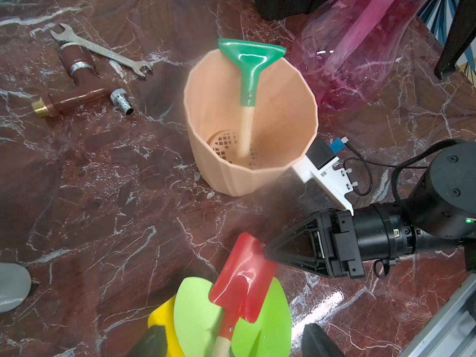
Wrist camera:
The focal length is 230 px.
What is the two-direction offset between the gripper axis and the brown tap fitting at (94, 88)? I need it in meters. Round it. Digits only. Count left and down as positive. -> (0.19, -0.08)
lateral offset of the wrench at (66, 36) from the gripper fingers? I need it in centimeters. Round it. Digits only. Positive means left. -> 25
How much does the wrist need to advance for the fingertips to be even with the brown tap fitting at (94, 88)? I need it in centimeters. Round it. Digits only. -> 28
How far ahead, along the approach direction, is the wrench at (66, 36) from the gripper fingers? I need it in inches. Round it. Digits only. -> 14
